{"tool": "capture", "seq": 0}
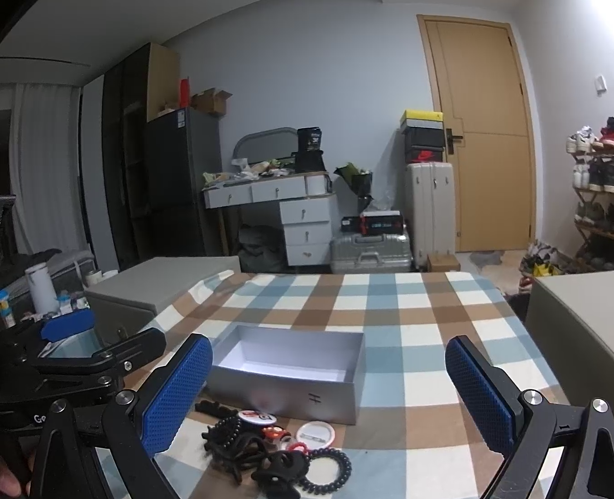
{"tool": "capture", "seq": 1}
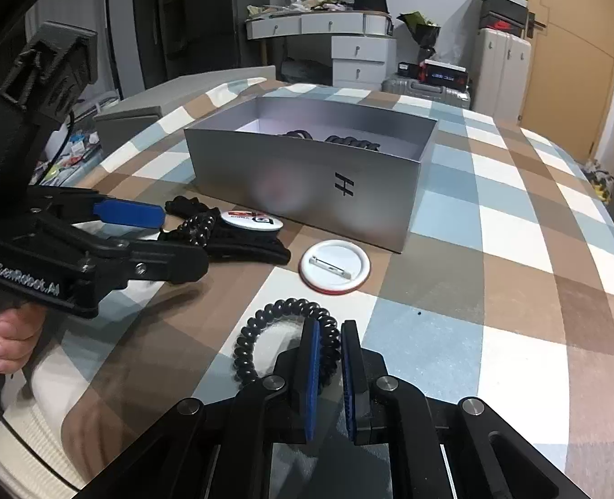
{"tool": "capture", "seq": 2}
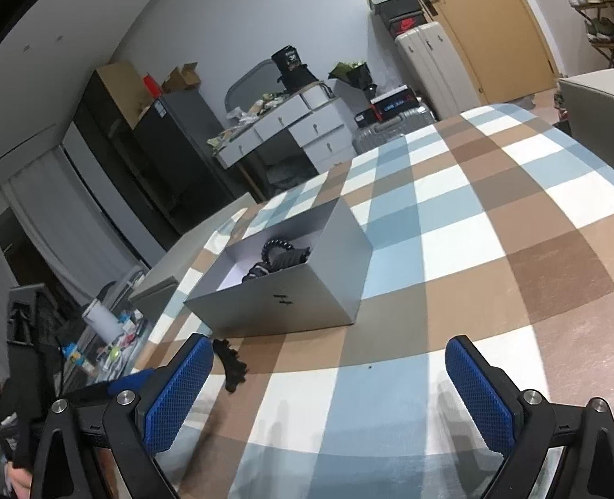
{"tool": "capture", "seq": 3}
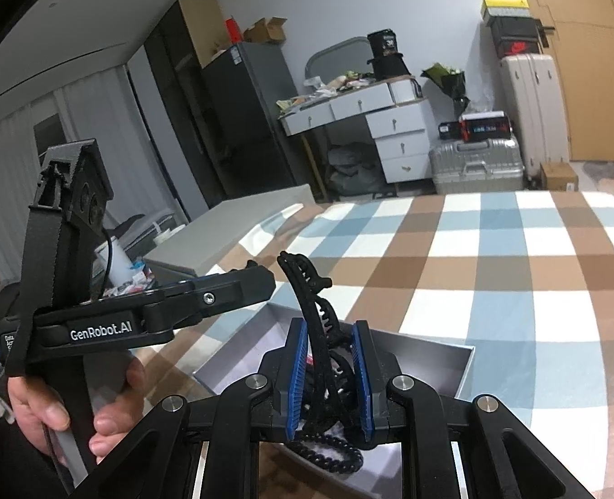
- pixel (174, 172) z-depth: 9.4ft.
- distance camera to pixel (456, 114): 4.9ft.
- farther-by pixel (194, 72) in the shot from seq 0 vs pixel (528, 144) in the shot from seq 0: 1.8ft.
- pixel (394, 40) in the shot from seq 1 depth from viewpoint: 4.6ft.
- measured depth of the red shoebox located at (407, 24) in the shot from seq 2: 3.8ft.
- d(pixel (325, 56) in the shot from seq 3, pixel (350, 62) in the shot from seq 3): 0.7ft.
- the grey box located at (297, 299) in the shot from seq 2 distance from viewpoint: 0.7ft.
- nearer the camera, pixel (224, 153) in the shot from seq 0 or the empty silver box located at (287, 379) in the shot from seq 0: The empty silver box located at (287, 379) in the shot from seq 0.
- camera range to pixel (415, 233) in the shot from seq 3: 1.3ft.
